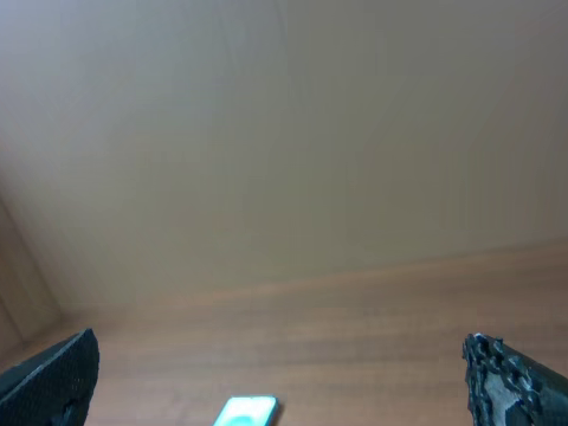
Q1. From where this photo was taken, how far away is the spot at x=541, y=77? Give it in mm. Format: JSON
A1. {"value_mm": 489}

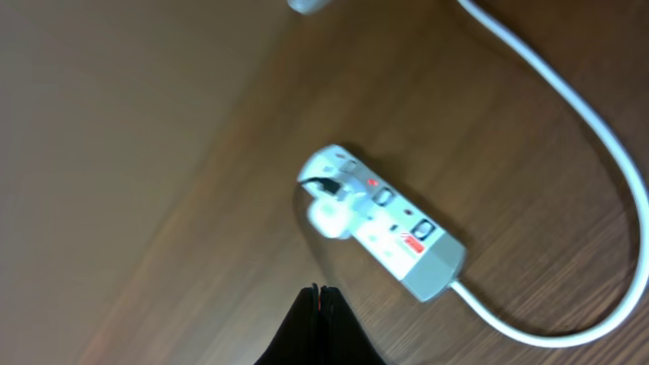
Q2. From where this photo was taken, how far away is the spot at x=21, y=149? Give it in mm. Format: JSON
A2. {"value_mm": 397}

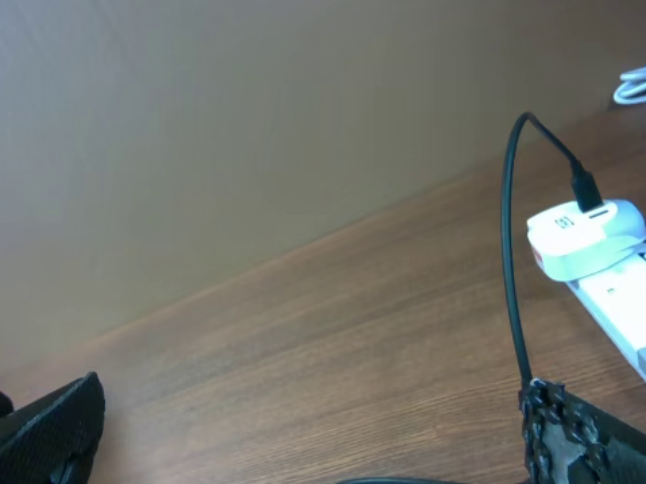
Q3. From where this photo was taken, how far away is the spot at x=320, y=198? Give it in mm. Format: JSON
A3. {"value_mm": 620}

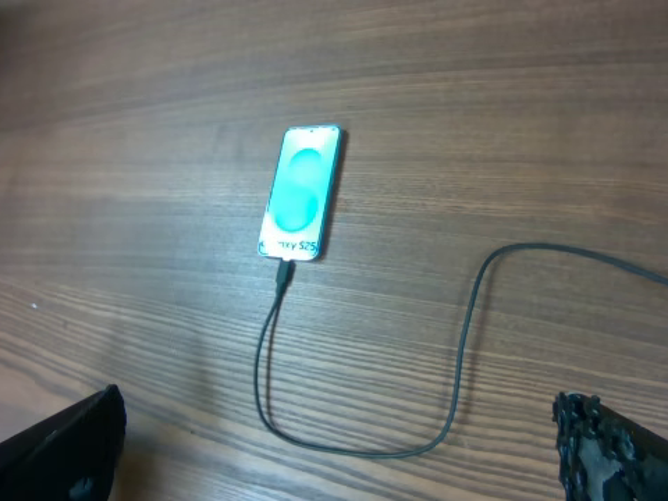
Q4. From where this photo was taken, how far away is the spot at x=77, y=323? Give it in mm. Format: JSON
A4. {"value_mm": 542}

